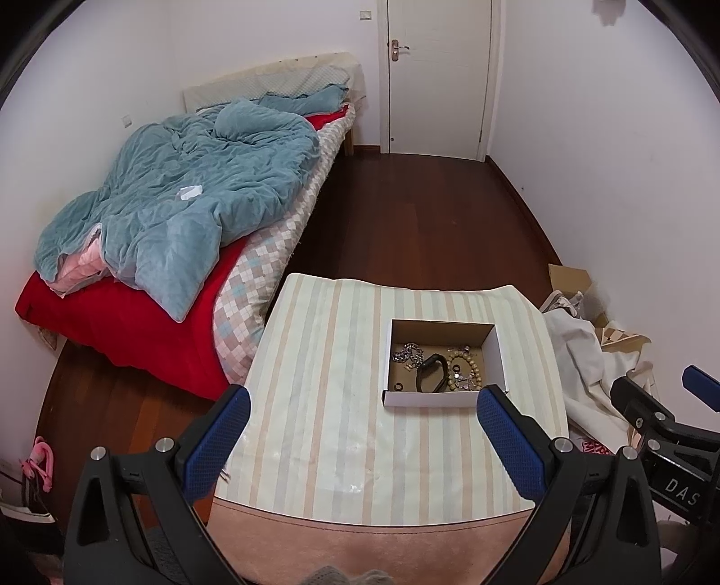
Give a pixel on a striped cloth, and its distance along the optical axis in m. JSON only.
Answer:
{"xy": [333, 405], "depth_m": 0.413}

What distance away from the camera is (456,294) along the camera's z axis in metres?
0.547

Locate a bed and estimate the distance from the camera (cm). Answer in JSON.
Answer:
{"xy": [189, 252], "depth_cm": 45.9}

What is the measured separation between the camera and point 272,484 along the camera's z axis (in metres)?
0.329

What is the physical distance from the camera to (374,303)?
1.769 feet

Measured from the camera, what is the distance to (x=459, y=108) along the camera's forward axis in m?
1.726

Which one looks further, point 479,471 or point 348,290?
point 348,290

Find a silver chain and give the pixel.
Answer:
(407, 352)

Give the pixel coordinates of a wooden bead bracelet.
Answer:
[468,367]

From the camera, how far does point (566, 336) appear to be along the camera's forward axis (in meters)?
0.720

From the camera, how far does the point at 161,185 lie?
2.653ft

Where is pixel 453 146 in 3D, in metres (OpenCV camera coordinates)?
(0.793, -1.380, 2.012)

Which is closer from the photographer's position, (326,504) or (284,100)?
(326,504)

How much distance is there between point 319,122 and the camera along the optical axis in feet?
4.353

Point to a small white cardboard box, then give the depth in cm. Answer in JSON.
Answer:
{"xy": [497, 360], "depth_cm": 38.3}

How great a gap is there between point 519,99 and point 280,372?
6.895 feet

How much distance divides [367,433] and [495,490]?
0.728 feet

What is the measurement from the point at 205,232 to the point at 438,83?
6.991 feet

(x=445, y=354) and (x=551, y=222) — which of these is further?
(x=551, y=222)

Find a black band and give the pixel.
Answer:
(432, 379)

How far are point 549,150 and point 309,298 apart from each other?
1518mm

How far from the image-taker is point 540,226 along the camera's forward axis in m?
1.333

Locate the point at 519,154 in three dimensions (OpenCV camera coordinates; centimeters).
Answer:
(107.6, -103.5, 145.6)
